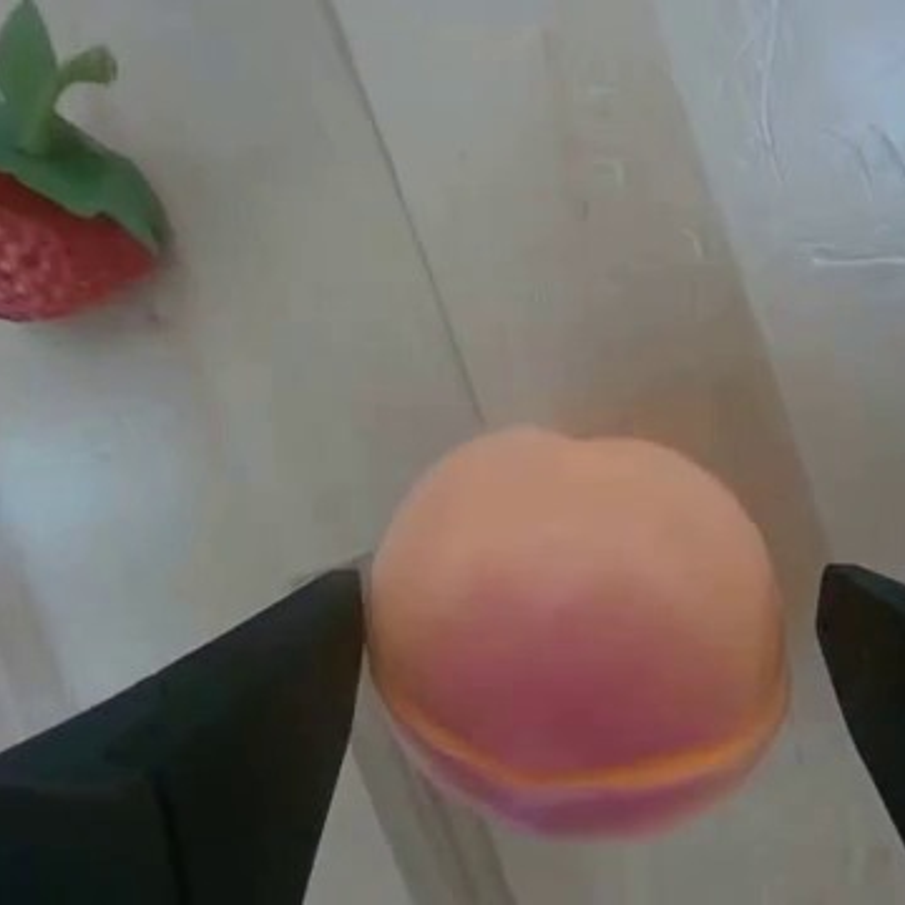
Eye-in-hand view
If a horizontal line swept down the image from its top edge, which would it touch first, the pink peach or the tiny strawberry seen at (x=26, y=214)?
the tiny strawberry
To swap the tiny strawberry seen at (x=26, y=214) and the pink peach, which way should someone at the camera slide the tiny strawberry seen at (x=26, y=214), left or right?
right
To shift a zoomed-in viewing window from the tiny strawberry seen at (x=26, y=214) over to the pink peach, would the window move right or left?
right
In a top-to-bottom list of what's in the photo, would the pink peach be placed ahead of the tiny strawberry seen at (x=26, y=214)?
no
